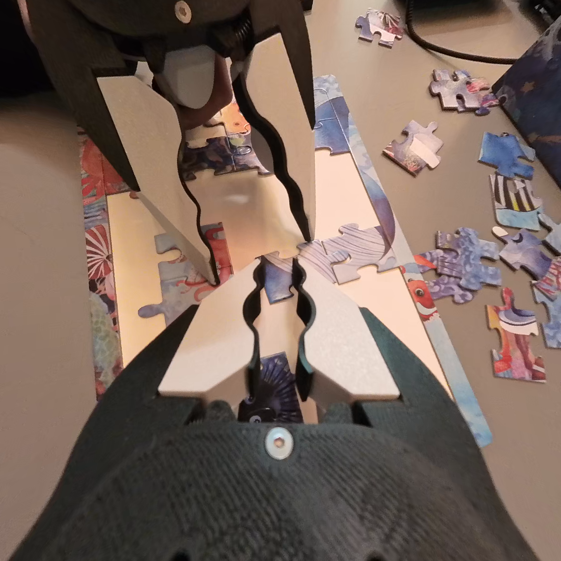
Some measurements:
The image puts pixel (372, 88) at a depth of 215 mm.
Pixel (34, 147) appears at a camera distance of 173 mm.
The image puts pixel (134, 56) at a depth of 96 mm.
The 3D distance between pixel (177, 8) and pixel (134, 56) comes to 25 mm.
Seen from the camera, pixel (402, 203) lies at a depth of 184 mm.
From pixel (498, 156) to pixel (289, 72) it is 203 mm.
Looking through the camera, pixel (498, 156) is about 201 mm away.
